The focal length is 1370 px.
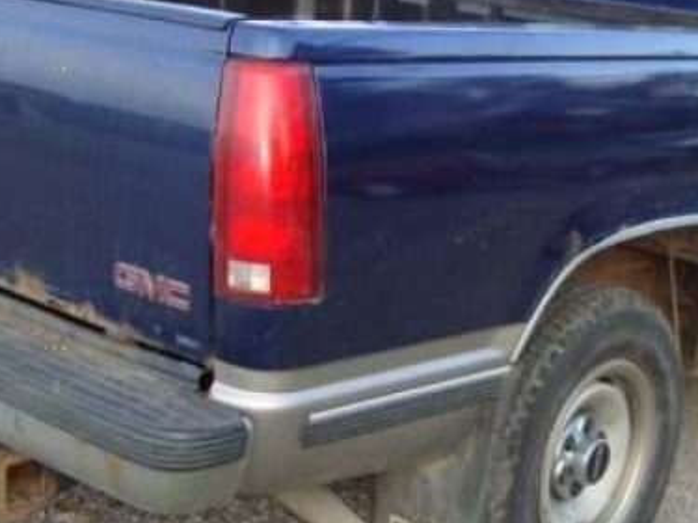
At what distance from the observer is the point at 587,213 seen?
3.11 meters

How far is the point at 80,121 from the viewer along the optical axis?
2.79 m

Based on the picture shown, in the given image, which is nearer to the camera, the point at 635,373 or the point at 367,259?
the point at 367,259

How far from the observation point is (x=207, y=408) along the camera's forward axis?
260cm

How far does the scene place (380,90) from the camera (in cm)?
261

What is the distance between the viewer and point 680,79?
10.9 ft

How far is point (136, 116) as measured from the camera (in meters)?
2.68

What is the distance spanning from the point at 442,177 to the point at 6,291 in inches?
41.2

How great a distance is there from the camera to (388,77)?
8.60ft

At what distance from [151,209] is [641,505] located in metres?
1.71

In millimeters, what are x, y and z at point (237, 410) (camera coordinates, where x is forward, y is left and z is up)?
(2601, 210, -281)

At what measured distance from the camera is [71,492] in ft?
13.4

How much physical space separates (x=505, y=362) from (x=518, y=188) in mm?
391

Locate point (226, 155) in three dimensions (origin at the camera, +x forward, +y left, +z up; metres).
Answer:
(2.53, 0.22, 0.20)

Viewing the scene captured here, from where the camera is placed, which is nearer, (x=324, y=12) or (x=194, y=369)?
(x=194, y=369)

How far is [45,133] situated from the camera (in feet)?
9.43

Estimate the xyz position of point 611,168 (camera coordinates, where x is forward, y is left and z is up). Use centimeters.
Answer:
(313, -60, 21)

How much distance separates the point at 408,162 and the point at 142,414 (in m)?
0.70

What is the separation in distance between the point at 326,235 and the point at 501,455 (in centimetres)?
81

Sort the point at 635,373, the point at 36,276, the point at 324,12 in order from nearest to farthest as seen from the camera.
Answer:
1. the point at 36,276
2. the point at 635,373
3. the point at 324,12

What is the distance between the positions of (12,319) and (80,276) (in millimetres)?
254

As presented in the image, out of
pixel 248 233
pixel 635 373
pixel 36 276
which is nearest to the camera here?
pixel 248 233
